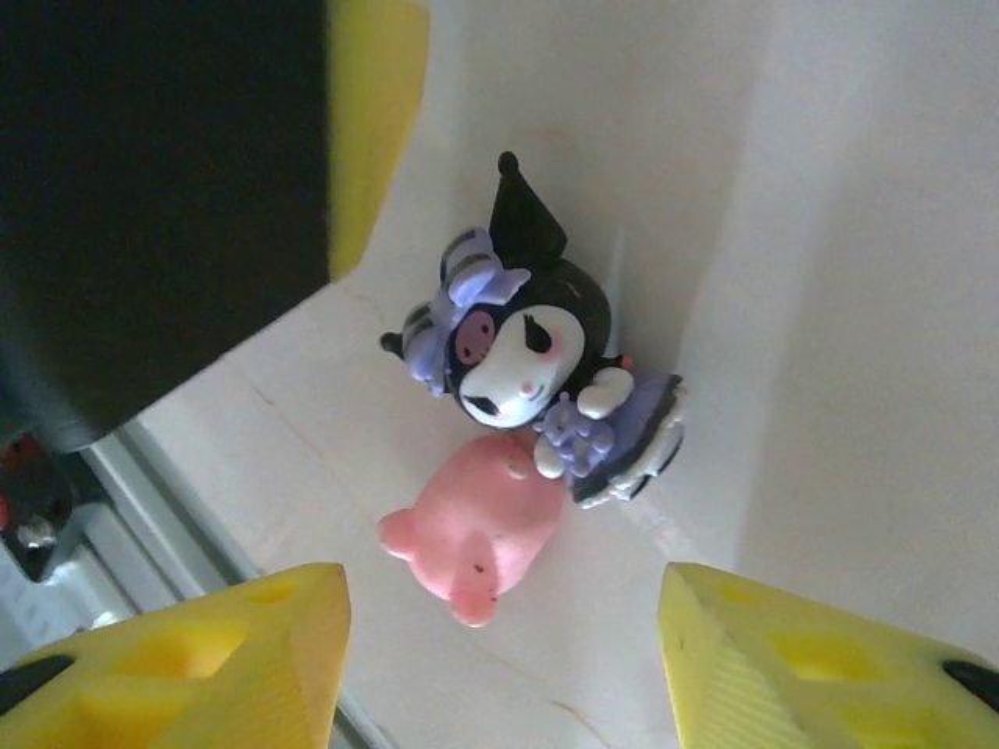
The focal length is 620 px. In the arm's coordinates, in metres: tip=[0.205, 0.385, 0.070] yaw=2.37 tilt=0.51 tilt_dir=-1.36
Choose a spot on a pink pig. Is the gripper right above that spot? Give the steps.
Pink pig: pixel (469, 546)
Going straight down, the gripper lands at: (571, 515)
Gap right in the picture ≈ -0.023 m
Gap up in the picture ≈ -0.012 m
Picture right, in the arm's axes = (cos(yaw), sin(yaw)) = (cos(2.37), sin(2.37)) = (-0.717, 0.697)
Picture up, in the arm's axes = (-sin(yaw), cos(yaw)) = (-0.697, -0.717)
Move = gap right × picture right + gap up × picture up = -0.023 × (-0.717, 0.697) + (-0.012) × (-0.697, -0.717) = (0.025, -0.007) m
Target = tip + move = (0.205, 0.385) + (0.025, -0.007) = (0.230, 0.378) m
Distance to move = √(0.025² + (-0.007)²) = 0.026 m
Lined up (within 0.02 m)? 0.026 ≥ 0.02, so no
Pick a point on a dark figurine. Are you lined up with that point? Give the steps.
Dark figurine: pixel (523, 351)
Going straight down, the gripper lands at: (571, 515)
Gap right in the picture ≈ -0.008 m
Gap up in the picture ≈ 0.034 m
Picture right, in the arm's axes = (cos(yaw), sin(yaw)) = (cos(2.37), sin(2.37)) = (-0.717, 0.697)
Picture up, in the arm's axes = (-sin(yaw), cos(yaw)) = (-0.697, -0.717)
Move = gap right × picture right + gap up × picture up = -0.008 × (-0.717, 0.697) + 0.034 × (-0.697, -0.717) = (-0.018, -0.030) m
Target = tip + move = (0.205, 0.385) + (-0.018, -0.030) = (0.187, 0.355) m
Distance to move = √((-0.018)² + (-0.030)²) = 0.035 m
Lined up (within 0.02 m)? 0.035 ≥ 0.02, so no
